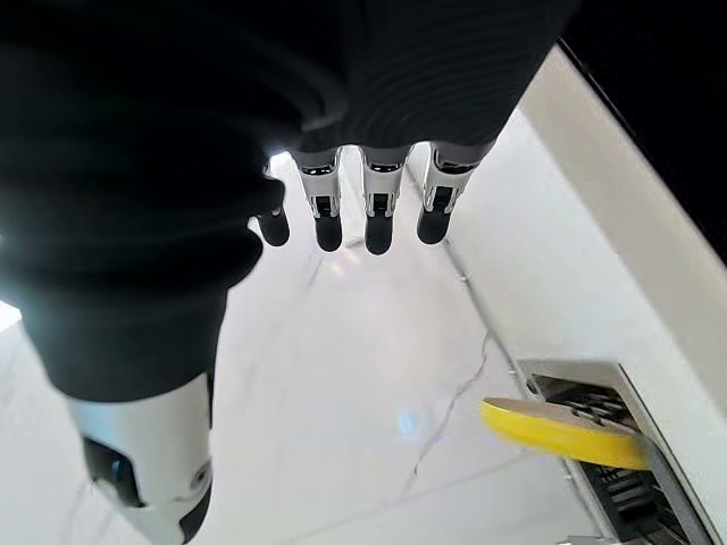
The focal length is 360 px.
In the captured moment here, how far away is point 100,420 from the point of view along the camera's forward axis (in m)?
0.07

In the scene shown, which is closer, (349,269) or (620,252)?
(620,252)

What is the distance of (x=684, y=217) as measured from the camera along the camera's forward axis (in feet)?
0.62

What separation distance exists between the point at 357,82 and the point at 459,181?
77 mm

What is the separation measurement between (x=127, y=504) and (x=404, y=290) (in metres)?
0.64

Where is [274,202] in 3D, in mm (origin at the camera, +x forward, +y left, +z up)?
(71, 14, 17)

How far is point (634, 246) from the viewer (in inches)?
7.85

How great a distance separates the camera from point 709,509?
0.713 feet

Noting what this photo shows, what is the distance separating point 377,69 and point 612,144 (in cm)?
20.5

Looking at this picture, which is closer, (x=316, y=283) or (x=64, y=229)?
(x=64, y=229)

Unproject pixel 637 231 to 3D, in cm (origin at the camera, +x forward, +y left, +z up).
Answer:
(19.9, -16.1, 3.3)

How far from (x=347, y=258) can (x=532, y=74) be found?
26.48 inches

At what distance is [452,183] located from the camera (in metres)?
0.13

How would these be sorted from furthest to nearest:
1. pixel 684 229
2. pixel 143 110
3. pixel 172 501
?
pixel 684 229
pixel 172 501
pixel 143 110

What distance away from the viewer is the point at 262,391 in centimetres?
72.4

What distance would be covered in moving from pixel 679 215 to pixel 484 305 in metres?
0.49

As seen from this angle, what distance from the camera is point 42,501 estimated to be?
624 millimetres

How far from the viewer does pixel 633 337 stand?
0.23 m

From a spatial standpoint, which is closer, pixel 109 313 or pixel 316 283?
pixel 109 313

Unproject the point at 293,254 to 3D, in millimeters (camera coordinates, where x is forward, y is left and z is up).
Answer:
(764, 112, 76)

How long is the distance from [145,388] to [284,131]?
1.98 inches

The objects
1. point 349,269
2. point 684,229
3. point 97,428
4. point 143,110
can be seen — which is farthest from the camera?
point 349,269

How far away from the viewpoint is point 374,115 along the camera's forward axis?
78 millimetres
